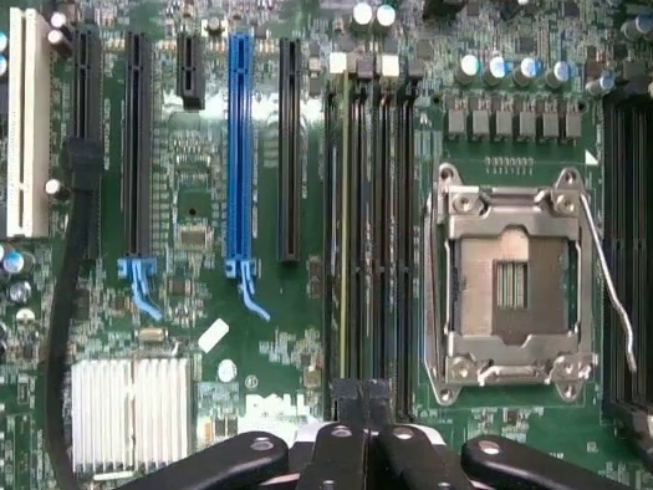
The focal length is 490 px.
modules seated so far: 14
Tell me if the point at <324, 310> is beyond 300 millimeters from the camera. (yes/no)

no

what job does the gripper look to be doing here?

It looks to be working at the memory slots, likely fitting or removing a RAM stick.

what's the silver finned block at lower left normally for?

It's a heatsink, used to draw heat away from a chip on the board.

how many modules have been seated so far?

14 modules have been seated so far.

What's the depth to the point at <322, 179>? I need it in millimeters.

Maybe 205 millimeters.

The motherboard near <256, 351> is how far from the camera? I need it in millimeters.

Somewhere near 202 millimeters.

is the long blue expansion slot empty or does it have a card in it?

empty, no card

